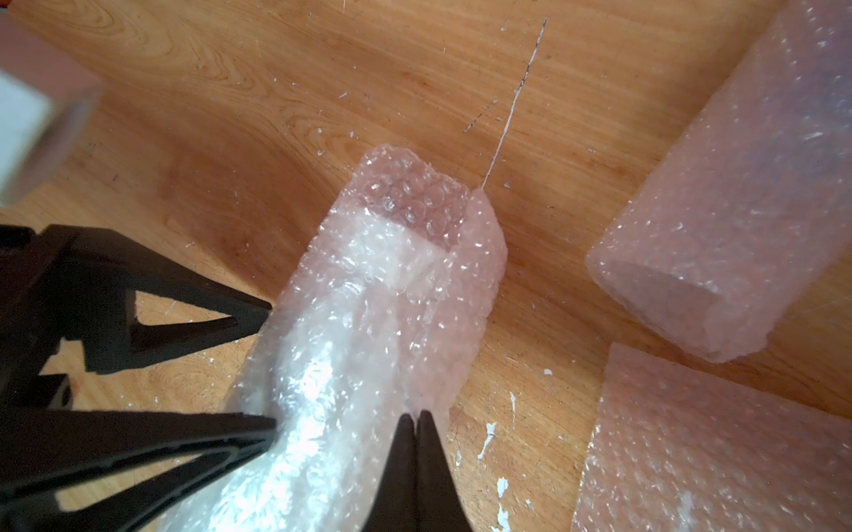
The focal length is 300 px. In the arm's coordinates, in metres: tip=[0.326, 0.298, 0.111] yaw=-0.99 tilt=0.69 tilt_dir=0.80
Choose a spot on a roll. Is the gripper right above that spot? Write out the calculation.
Roll: pixel (368, 299)
Spot straight below the gripper: (445, 380)
Error right in the picture ≈ -0.029 m
Error up in the picture ≈ 0.042 m
Picture right, in the arm's axes = (cos(yaw), sin(yaw)) = (cos(-0.99), sin(-0.99)) = (0.549, -0.836)
Picture up, in the arm's axes = (-sin(yaw), cos(yaw)) = (0.836, 0.549)
Move = error right × picture right + error up × picture up = -0.029 × (0.549, -0.836) + 0.042 × (0.836, 0.549) = (0.019, 0.047) m
Target = tip + move = (0.326, 0.298) + (0.019, 0.047) = (0.345, 0.345) m
Distance to move = √(0.019² + 0.047²) = 0.051 m
Lined up (within 0.02 m)? 0.051 ≥ 0.02, so no
